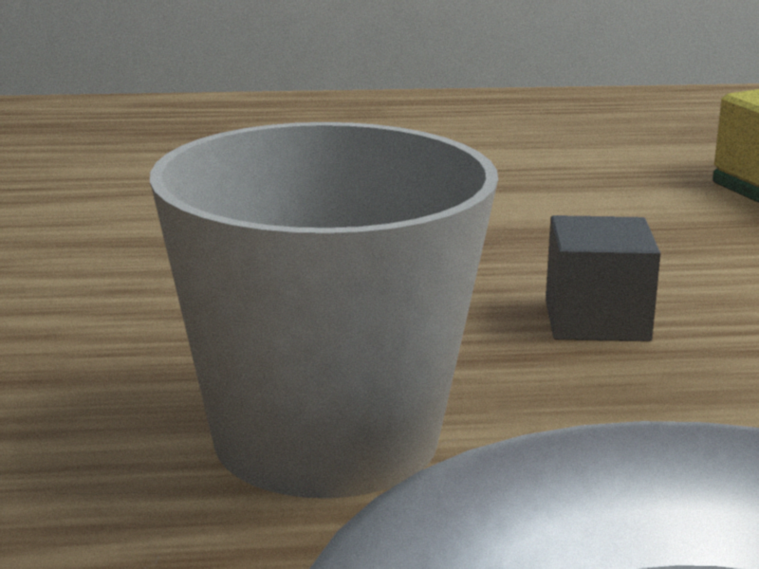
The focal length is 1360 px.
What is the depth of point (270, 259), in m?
0.310
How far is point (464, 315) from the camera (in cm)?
34.7
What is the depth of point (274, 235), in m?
0.307
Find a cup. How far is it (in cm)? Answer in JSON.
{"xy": [323, 306], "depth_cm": 31.6}
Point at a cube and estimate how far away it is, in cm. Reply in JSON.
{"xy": [601, 278], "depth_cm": 42.6}
